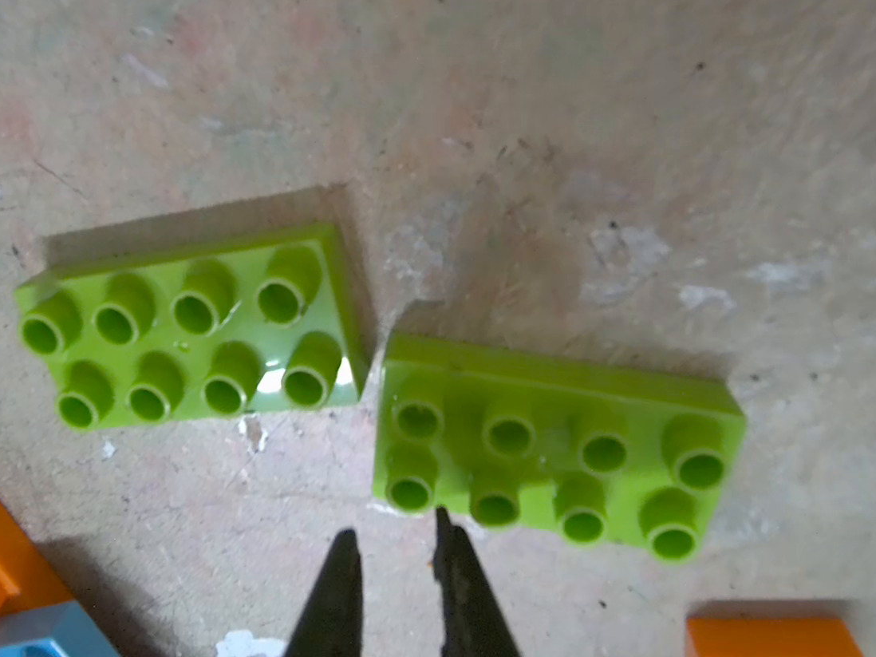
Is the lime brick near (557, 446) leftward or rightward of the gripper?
right
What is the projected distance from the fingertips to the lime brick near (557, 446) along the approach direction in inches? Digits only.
0.4
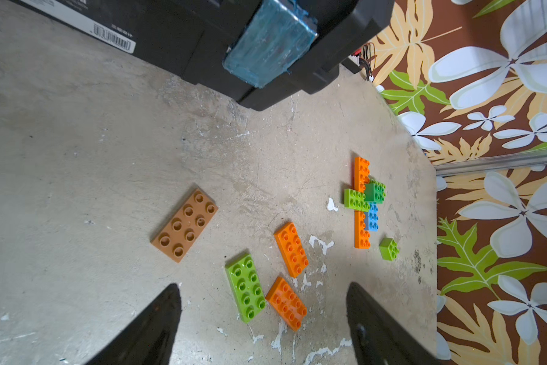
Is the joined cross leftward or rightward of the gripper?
right
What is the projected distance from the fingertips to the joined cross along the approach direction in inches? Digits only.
10.0
